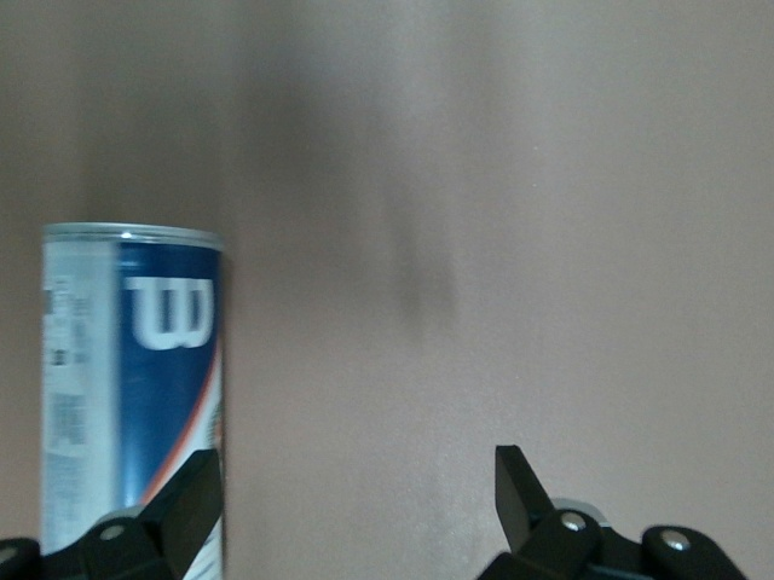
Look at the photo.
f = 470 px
Question: Based on the wrist camera, what up or down move of the end effector aligns it with the tennis can at <133, 387>? Measure in cm. Answer in a sentence.
Answer: Viewed through the wrist-mounted camera, the tennis can at <133, 387> is displaced vertically from the gripper's boresight by 1.4 cm up.

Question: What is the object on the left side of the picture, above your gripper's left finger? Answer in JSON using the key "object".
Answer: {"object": "can"}

Question: The tennis can at <133, 387>: still ahead of the fingertips after they advance 9.8 cm in the direction they face? Yes or no?
Answer: no

Question: The gripper needs to line up with the tennis can at <133, 387>; what side-to-side move does that take? Measure in cm. Answer in a sentence.
Answer: The lateral shift required before the jaws line up with the tennis can at <133, 387> is 10.0 cm left.

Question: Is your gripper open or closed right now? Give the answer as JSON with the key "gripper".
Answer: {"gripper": "open"}

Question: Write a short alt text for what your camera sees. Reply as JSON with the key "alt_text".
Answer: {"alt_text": "A blue and white can with a large white W, beside a plain greyish surface, with black gripper fingers at the bottom edge"}

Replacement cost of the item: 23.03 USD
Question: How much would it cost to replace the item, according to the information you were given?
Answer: 23.03 USD

